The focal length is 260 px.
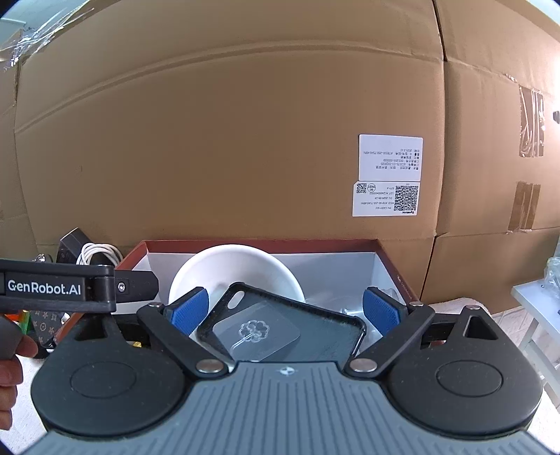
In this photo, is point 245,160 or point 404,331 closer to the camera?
point 404,331

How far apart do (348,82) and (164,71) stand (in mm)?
198

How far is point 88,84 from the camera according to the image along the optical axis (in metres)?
0.224

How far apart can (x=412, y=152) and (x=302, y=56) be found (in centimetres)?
15.4

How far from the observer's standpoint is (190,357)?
0.061 metres

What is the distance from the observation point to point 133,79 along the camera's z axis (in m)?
0.227

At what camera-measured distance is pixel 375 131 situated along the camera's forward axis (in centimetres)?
24.7

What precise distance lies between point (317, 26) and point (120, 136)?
25.3 centimetres

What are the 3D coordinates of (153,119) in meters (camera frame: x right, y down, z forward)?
(-0.149, -0.125, 0.245)

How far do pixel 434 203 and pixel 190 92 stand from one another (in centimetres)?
30.3

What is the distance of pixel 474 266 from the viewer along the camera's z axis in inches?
12.21

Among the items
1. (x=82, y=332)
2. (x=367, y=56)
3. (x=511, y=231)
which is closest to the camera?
(x=82, y=332)

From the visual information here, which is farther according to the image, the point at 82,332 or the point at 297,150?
the point at 297,150

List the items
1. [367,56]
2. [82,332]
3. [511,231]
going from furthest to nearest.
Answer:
[511,231]
[367,56]
[82,332]

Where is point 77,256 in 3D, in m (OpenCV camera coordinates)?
(-0.278, 0.034, 0.263)

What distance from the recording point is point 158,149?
0.843 feet

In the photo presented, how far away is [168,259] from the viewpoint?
28.1 centimetres

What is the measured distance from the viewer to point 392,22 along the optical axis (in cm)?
19.8

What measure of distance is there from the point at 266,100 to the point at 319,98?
5.3cm

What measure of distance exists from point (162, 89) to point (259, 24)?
12.5 cm

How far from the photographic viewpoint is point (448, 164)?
25.7cm

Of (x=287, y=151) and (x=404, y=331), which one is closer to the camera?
(x=404, y=331)

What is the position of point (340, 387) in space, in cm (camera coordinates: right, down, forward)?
(1.2, 3.6, 5.1)
